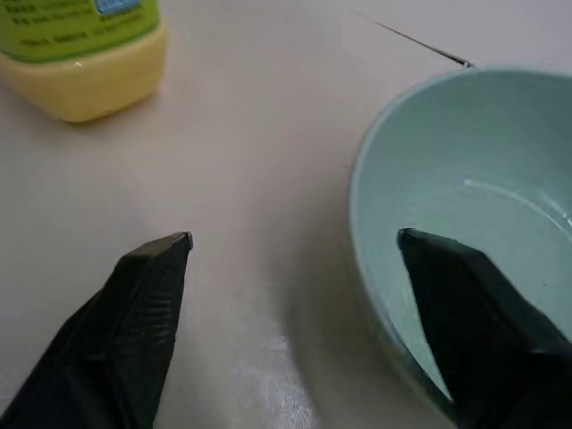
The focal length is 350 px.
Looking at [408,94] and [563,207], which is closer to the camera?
[408,94]

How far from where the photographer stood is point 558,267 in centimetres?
14.4

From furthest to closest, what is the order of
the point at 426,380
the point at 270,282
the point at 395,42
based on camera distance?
1. the point at 395,42
2. the point at 270,282
3. the point at 426,380

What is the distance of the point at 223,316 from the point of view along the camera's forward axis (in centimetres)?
11.9

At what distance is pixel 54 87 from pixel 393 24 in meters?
0.21

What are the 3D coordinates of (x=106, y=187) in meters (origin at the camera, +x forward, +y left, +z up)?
(0.144, 0.071, 0.011)

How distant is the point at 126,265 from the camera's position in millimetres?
71

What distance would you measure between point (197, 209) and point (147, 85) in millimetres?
63

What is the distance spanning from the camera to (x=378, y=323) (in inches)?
3.59

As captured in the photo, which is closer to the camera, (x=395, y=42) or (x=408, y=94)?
(x=408, y=94)

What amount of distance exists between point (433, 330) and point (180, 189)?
0.11 meters

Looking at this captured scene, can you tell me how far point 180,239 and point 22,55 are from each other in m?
0.09

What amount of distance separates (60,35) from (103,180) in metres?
0.05

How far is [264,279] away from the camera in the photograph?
129 mm

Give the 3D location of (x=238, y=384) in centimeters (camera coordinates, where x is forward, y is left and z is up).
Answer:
(11.0, 1.3, -5.3)

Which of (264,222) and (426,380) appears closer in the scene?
(426,380)

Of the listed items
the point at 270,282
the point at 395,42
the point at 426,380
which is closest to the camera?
the point at 426,380

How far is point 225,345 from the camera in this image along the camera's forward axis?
11.4 cm

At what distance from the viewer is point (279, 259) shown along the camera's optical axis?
0.438 ft

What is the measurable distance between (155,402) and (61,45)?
121 millimetres

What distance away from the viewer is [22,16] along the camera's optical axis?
0.11 m

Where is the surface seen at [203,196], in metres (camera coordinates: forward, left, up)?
(0.147, 0.032, 0.007)

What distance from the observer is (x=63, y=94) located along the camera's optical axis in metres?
0.14
